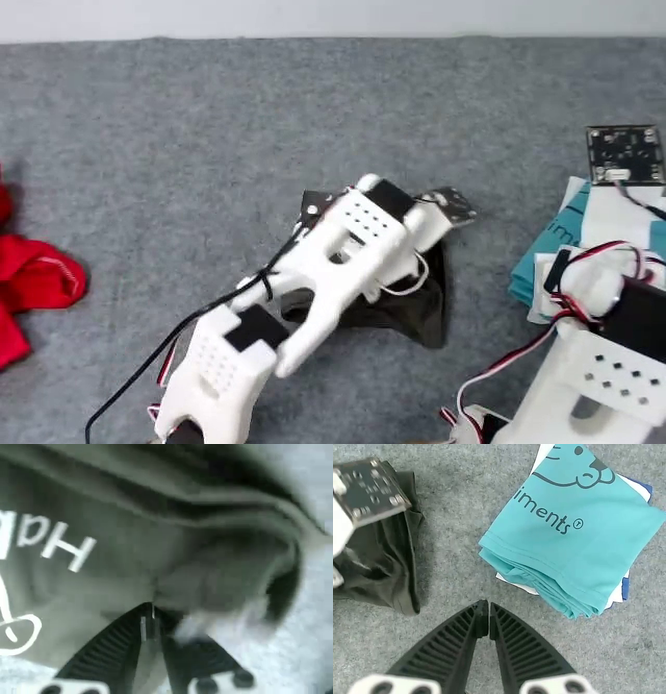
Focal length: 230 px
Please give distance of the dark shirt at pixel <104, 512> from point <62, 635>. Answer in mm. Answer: approximately 86 millimetres
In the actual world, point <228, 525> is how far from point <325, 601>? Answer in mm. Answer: approximately 92 millimetres
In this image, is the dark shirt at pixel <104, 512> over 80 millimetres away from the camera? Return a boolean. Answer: true
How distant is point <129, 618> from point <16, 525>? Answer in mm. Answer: approximately 72 millimetres
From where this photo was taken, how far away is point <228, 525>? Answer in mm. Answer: approximately 118 millimetres
